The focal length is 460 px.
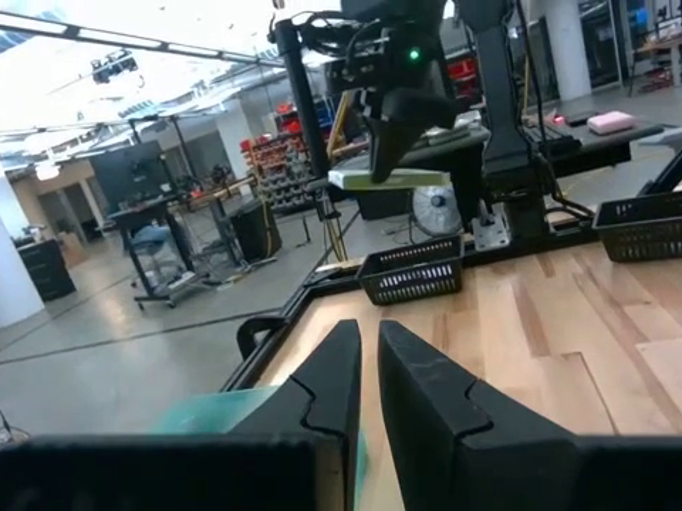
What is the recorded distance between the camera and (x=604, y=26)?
426.4cm

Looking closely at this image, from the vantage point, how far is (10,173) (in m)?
4.80

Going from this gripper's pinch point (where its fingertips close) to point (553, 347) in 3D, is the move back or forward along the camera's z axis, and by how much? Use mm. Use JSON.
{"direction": "forward", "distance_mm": 337}

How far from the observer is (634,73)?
14.617 feet

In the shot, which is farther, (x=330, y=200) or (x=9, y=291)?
(x=9, y=291)

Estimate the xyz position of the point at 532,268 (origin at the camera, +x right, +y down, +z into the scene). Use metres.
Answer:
(0.259, 0.018, 0.632)

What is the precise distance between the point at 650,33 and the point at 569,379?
5.29 m

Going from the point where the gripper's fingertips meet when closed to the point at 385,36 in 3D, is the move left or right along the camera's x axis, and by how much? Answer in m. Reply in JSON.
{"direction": "right", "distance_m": 0.036}

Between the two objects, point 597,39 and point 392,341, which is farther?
point 597,39

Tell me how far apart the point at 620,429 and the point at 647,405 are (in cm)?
3.3

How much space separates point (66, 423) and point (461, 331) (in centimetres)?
272.7

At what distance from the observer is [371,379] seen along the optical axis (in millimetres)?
486

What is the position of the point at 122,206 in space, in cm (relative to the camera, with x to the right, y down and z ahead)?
(-172.2, -38.7, 356.8)

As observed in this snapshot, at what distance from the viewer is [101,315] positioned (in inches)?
171.45

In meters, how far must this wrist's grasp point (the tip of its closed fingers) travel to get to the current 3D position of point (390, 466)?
0.29

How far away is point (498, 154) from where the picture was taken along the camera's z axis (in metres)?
0.65

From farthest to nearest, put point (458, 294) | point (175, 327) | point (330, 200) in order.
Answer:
point (175, 327) > point (330, 200) > point (458, 294)

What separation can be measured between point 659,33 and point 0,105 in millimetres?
6491

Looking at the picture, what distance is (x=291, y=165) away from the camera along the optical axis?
511.7cm

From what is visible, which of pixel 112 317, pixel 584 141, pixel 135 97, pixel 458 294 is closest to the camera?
pixel 458 294

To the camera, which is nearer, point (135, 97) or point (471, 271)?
point (471, 271)

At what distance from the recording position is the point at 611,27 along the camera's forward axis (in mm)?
4285

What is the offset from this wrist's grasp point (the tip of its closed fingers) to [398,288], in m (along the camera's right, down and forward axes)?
(0.073, 0.026, 0.534)

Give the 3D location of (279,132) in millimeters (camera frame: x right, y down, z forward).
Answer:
(-685, -1354, 5068)

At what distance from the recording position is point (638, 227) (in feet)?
1.78

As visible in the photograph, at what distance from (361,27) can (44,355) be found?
14.096 ft

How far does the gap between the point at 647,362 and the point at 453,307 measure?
0.770ft
